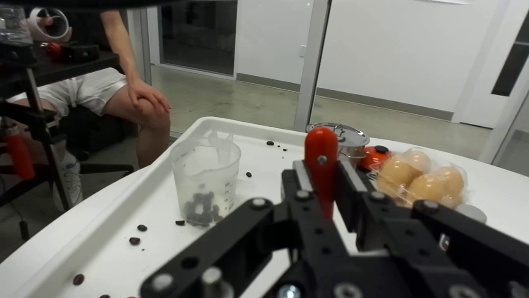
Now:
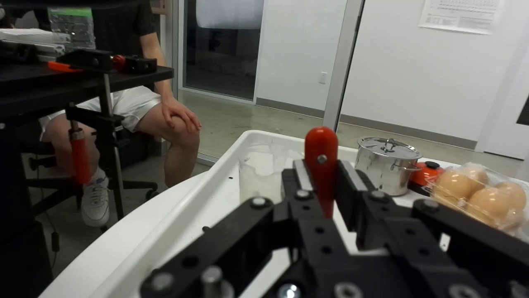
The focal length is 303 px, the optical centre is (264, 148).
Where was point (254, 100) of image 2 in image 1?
[234, 75]
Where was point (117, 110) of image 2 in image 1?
[82, 93]
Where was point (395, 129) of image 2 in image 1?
[373, 102]
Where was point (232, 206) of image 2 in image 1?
[174, 201]
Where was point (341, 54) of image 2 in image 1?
[316, 28]
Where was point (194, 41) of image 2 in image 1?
[170, 14]
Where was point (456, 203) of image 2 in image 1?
[397, 189]
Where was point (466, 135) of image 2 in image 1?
[443, 107]
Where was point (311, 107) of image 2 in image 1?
[292, 82]
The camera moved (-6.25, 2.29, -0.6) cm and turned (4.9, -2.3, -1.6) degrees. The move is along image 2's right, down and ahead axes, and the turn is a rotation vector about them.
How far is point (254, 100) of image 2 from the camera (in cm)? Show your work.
Match in image 1: (234, 75)
Lens distortion: small
Corrected for the turn = (234, 75) rotated by (-4.9, 2.3, 1.6) degrees = (248, 101)
Parallax in x = 248 − 254 = -6 px, too small to triangulate
Estimated depth ≈ 322.9 cm
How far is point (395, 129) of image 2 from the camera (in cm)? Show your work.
Match in image 1: (373, 102)
Lens distortion: small
Corrected for the turn = (373, 102) rotated by (-4.9, 2.3, 1.6) degrees = (387, 131)
Parallax in x = 387 − 395 = -8 px, too small to triangulate
Estimated depth ≈ 289.7 cm
